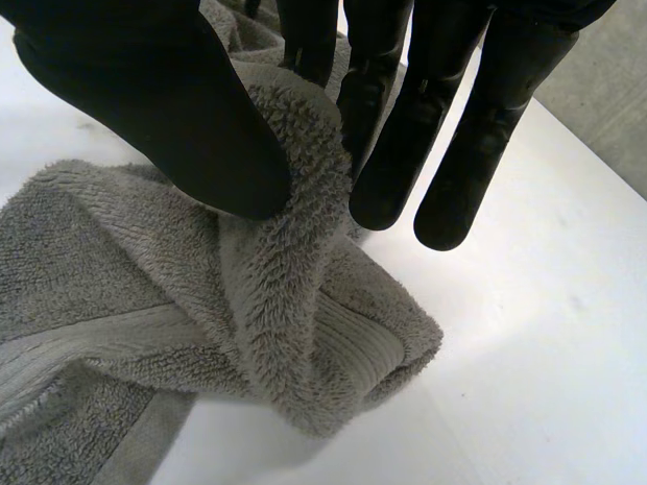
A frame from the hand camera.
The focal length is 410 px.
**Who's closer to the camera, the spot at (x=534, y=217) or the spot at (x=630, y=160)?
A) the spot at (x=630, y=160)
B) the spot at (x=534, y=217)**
B

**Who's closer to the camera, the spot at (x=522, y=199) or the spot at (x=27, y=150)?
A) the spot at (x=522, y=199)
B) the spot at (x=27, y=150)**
B

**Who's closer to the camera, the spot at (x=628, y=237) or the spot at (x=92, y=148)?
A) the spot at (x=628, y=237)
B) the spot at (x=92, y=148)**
B

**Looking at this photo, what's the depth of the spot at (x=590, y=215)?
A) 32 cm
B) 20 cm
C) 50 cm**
C

